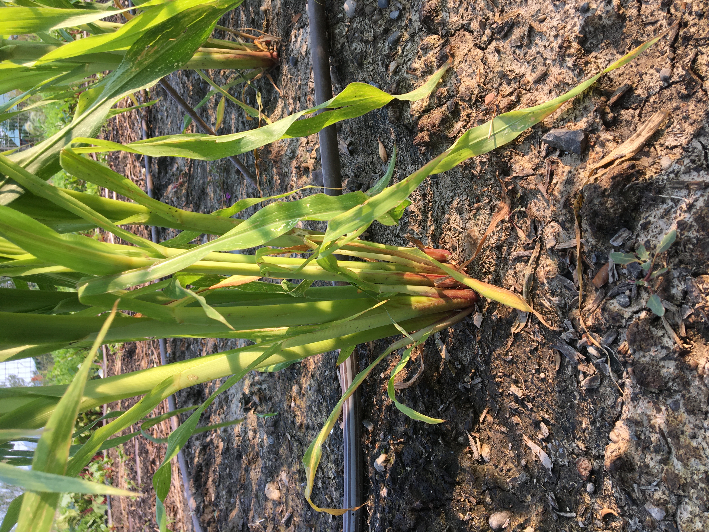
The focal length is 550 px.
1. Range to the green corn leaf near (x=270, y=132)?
about 41.4cm
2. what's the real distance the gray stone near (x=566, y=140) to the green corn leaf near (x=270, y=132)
about 24.9cm
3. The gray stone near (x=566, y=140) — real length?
about 3.8cm
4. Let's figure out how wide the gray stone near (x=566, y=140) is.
about 1.9cm
